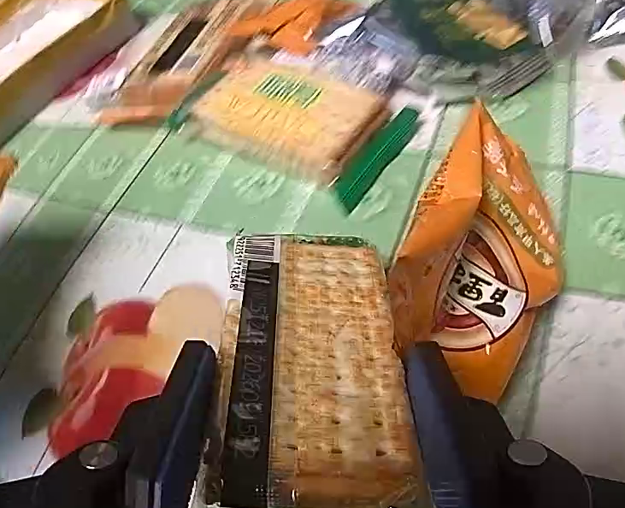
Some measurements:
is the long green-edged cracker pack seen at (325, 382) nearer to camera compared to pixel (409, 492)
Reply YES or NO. NO
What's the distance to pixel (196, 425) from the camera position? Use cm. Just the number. 9
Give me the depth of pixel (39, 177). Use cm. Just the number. 28
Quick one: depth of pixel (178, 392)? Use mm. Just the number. 95
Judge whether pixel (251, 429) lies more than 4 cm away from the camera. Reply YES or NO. YES
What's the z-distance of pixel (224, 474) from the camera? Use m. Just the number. 0.10
